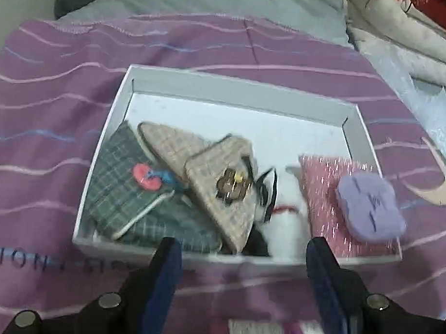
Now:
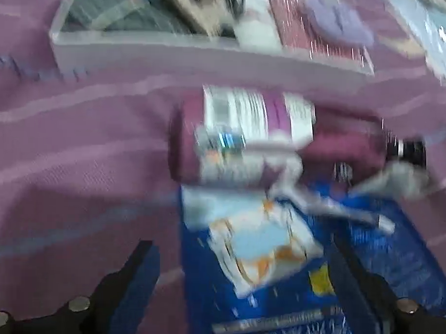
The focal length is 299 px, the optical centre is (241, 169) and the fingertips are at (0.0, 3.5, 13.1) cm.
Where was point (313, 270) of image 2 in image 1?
out of view
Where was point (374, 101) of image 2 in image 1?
[399, 279]
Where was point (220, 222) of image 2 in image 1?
out of view
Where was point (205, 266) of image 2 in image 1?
out of view
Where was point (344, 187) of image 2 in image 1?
out of view
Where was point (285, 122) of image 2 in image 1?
out of view
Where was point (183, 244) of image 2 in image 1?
out of view
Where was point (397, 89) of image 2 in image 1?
[424, 260]
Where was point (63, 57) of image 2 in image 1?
[86, 250]
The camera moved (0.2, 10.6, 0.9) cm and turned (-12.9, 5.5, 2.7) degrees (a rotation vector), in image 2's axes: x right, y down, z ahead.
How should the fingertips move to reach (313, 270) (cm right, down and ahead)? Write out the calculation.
Match in image 1: out of view, so can't triangulate
Depth by eye ≈ 15.2 cm
Right of the camera ≈ 3.9 cm
Down from the camera ≈ 5.5 cm
Offset = (right, down, depth) - fingertips = (3.9, 5.5, 15.2) - (0.0, 3.5, 13.1) = (3.9, 2.0, 2.1) cm
If I closed now, would that point be between the fingertips? no
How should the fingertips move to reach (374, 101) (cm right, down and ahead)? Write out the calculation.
Match in image 1: (399, 279)
Lens distortion: too large to triangulate
Depth by eye ≈ 26.3 cm
Right of the camera ≈ 12.8 cm
Down from the camera ≈ -6.6 cm
Offset = (right, down, depth) - fingertips = (12.8, -6.6, 26.3) - (0.0, 3.5, 13.1) = (12.8, -10.1, 13.2) cm
If I closed now, would that point be between the fingertips? no
